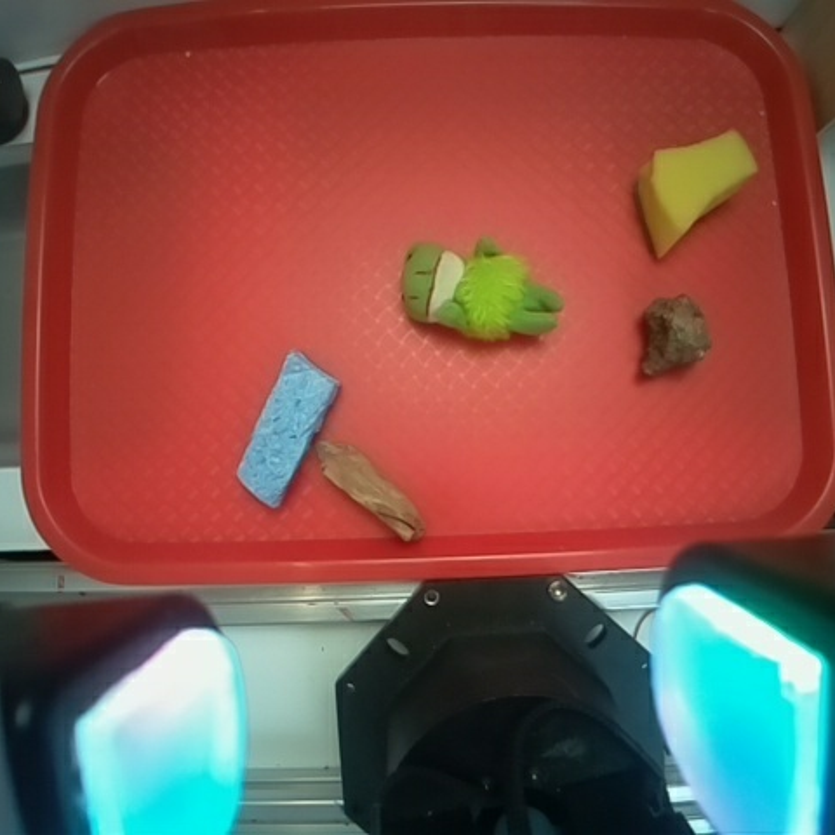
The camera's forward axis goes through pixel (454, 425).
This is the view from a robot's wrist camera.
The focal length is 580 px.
Give the sponge's coordinates in the camera frame, in centimeters, with axes x forward, y left, z up.
=> 26.7, -11.4, 11.3
